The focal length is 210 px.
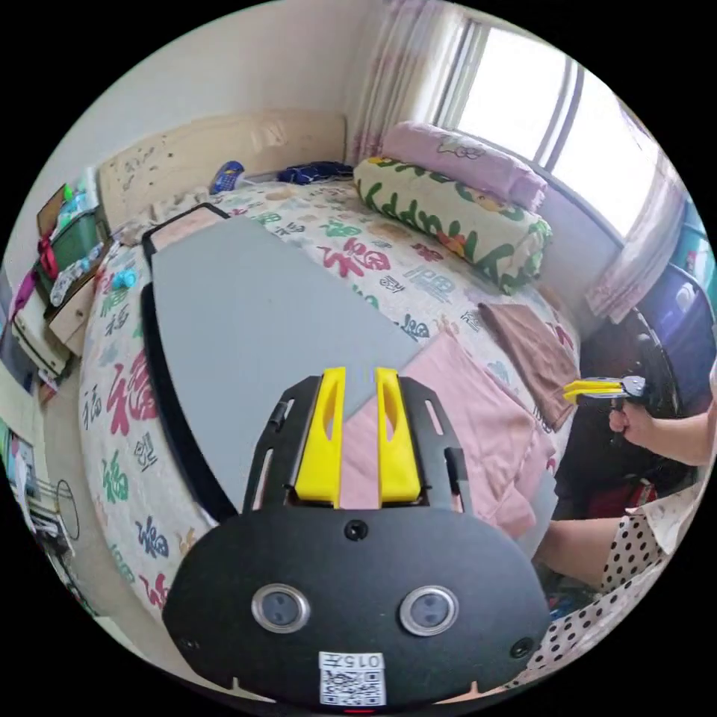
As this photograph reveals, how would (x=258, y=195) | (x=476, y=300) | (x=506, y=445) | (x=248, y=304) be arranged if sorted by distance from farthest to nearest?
(x=258, y=195) > (x=476, y=300) > (x=248, y=304) > (x=506, y=445)

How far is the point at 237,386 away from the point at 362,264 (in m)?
0.521

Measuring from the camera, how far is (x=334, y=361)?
0.425m

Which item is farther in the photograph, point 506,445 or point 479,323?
point 479,323

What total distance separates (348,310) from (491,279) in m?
0.710

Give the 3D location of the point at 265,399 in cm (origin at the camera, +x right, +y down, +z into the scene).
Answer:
(-17.6, 6.1, 36.1)

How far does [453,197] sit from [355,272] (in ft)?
2.042

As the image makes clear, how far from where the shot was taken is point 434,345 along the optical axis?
18.78 inches

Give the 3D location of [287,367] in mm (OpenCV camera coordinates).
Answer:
(-145, 4, 401)

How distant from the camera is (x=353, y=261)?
2.082 feet

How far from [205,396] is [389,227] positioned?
1.005m

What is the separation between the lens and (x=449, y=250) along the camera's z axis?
85.8 centimetres

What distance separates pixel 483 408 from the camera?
406 mm

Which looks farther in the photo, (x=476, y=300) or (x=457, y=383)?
(x=476, y=300)

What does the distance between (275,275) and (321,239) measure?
0.934ft

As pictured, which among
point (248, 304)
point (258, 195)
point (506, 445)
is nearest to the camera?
point (506, 445)

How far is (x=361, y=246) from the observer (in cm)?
70.7

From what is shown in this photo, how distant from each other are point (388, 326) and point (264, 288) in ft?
1.152

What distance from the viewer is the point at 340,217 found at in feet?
2.811

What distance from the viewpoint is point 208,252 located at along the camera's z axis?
59.3 centimetres

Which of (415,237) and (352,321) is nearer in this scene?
(352,321)

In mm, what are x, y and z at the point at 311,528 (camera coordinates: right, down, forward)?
(-13, 43, 45)

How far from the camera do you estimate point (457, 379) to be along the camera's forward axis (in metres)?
0.437
